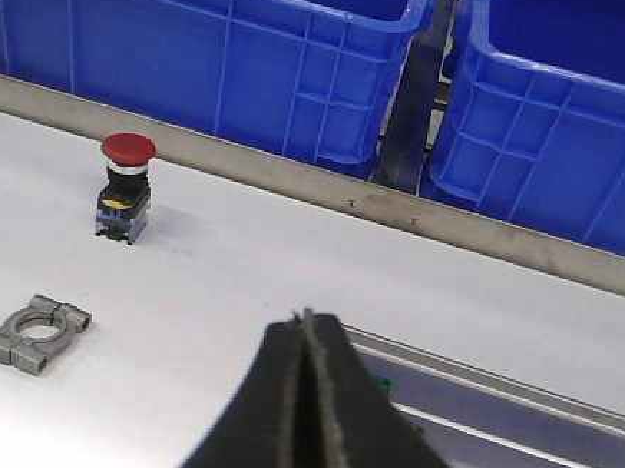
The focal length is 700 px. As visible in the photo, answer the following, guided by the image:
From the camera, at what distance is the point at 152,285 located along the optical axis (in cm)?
50.2

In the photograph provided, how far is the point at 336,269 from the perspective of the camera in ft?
1.845

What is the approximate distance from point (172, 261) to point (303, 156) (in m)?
0.164

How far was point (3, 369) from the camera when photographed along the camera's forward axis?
0.415 metres

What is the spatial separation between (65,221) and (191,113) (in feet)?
0.502

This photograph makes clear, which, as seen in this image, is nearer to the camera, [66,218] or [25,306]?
[25,306]

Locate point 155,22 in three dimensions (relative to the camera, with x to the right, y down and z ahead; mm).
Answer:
(-130, -175, 570)

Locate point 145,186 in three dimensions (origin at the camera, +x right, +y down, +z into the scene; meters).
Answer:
(-0.125, -0.035, 0.524)

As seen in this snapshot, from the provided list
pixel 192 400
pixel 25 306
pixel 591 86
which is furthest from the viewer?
pixel 591 86

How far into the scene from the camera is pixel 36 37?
2.001 feet

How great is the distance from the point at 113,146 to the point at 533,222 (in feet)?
1.169

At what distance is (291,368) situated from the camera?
9.6 centimetres

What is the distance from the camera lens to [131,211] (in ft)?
1.689

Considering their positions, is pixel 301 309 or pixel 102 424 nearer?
pixel 102 424

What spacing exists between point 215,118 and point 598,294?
36.1cm

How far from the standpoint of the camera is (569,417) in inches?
19.02

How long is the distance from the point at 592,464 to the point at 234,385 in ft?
0.739

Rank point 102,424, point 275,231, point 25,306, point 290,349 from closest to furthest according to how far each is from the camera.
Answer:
point 290,349 < point 102,424 < point 25,306 < point 275,231

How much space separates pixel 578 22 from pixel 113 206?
57.4cm

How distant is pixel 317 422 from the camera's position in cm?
8.8

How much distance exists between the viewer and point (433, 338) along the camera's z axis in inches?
20.58

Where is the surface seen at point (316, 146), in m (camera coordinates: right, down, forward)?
(0.003, -0.077, 0.615)

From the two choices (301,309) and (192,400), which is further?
(301,309)
